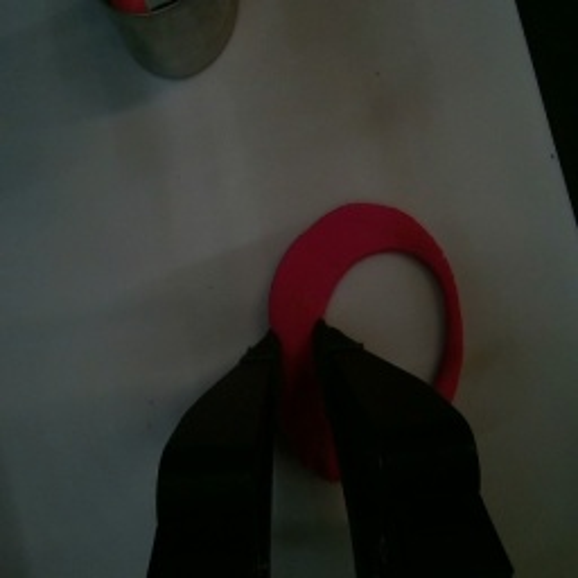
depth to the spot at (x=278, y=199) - 14.9 cm
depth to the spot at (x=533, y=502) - 14.5 cm
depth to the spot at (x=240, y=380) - 10.3 cm
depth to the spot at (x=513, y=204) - 14.7 cm
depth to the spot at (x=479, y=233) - 14.7 cm
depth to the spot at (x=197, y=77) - 15.1 cm
